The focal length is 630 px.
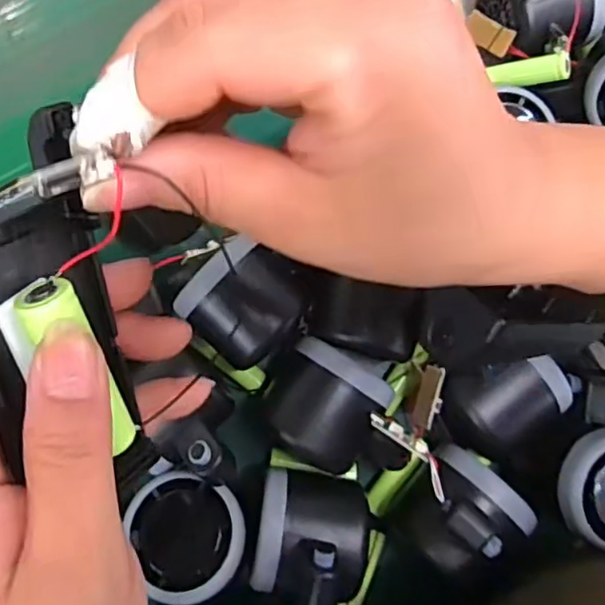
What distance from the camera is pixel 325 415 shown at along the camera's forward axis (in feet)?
1.044

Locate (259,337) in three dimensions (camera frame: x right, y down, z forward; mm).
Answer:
(-24, 16, 324)

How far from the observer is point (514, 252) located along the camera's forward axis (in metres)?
0.153

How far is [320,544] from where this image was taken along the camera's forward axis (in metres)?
0.311

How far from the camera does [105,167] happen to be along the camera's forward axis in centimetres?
12.3

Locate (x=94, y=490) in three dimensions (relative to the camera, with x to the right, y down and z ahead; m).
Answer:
(-0.046, 0.039, 0.137)

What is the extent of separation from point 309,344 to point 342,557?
10.1cm

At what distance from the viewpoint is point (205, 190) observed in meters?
0.133

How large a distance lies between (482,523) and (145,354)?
0.636ft

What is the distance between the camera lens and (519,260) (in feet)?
0.510

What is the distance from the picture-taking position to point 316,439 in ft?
1.038

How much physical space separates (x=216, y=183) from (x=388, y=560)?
0.962ft

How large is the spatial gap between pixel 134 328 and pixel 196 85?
3.41 inches

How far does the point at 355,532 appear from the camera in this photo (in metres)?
0.316

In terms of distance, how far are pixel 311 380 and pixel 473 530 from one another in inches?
3.87

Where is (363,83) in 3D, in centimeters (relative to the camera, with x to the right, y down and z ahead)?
(1.0, -3.9, 10.9)

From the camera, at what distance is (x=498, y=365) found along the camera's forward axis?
1.085 feet
